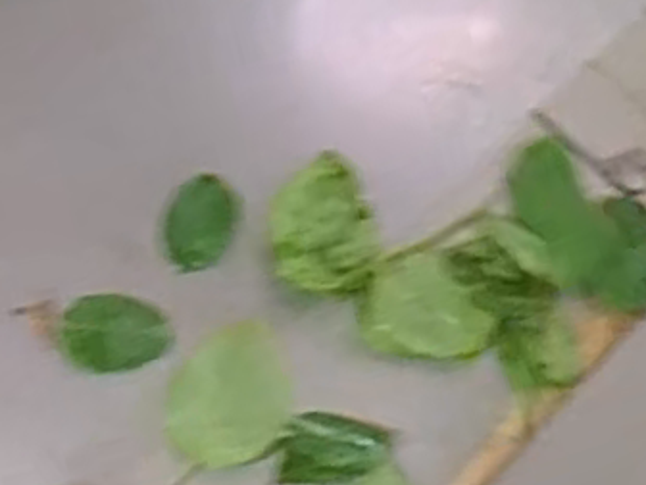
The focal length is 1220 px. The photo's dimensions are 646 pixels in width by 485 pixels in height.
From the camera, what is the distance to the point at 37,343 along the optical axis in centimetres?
55.2

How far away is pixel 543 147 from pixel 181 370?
215mm

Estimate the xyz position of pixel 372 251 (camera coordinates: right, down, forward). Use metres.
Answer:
(0.024, 0.004, 0.591)

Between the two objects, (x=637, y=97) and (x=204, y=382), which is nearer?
(x=204, y=382)

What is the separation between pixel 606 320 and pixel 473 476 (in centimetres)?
11.0

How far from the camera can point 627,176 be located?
63.4 cm

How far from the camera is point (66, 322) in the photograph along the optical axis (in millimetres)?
559

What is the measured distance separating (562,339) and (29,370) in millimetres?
253

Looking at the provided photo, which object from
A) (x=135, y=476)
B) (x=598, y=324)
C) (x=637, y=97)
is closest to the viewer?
(x=135, y=476)

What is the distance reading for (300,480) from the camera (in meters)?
0.541

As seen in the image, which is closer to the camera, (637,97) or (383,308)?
(383,308)

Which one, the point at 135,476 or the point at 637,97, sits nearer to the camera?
the point at 135,476

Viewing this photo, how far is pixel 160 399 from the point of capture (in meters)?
0.550

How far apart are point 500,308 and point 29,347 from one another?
0.216 m

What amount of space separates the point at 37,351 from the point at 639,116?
13.18 inches

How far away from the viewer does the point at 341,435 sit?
1.795 feet

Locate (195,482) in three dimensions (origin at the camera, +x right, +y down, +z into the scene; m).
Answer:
(-0.057, 0.106, 0.538)

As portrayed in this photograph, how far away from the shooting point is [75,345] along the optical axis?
0.555m

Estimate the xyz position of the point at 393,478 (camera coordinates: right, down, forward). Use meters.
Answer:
(0.031, 0.106, 0.544)

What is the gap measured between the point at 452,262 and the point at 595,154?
0.102 m

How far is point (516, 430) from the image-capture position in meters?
0.554

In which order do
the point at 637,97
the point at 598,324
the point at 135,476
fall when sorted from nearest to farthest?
the point at 135,476
the point at 598,324
the point at 637,97

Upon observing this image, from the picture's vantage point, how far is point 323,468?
1.779 ft
